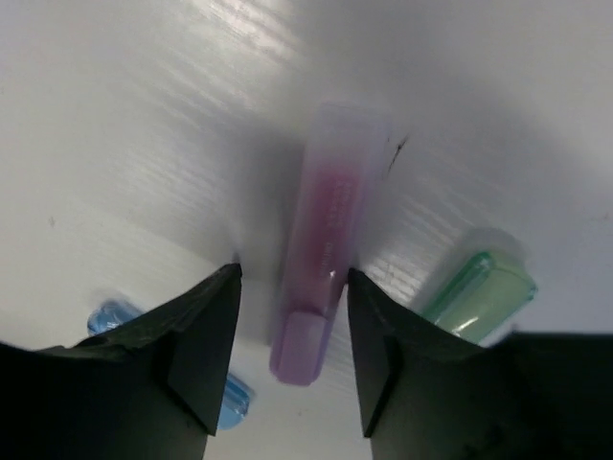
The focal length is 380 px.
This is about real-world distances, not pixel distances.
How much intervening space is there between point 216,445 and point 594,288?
0.672 feet

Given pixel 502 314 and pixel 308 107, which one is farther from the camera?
pixel 502 314

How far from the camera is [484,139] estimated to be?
123 mm

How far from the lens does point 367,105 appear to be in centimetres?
11.8

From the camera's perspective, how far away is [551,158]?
125 millimetres

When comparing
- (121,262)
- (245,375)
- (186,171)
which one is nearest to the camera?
(186,171)

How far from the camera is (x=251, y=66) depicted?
116 millimetres

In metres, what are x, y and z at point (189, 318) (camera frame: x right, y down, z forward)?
(-0.028, 0.020, 0.090)

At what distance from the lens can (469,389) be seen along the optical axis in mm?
42

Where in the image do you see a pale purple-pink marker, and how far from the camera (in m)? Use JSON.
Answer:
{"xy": [330, 230], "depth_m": 0.132}

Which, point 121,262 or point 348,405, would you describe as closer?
point 121,262

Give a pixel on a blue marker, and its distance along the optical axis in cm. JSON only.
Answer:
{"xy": [105, 316], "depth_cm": 15.9}

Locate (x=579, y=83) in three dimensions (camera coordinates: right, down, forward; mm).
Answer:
(83, -46, 113)

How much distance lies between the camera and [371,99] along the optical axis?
0.118 m

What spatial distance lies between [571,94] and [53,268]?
203 millimetres

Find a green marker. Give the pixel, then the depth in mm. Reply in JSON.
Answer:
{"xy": [479, 295], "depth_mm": 140}

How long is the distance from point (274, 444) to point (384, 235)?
14.4 centimetres

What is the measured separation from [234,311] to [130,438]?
7.2 centimetres

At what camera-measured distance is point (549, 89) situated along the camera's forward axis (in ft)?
0.376

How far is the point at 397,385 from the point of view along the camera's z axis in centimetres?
6.0
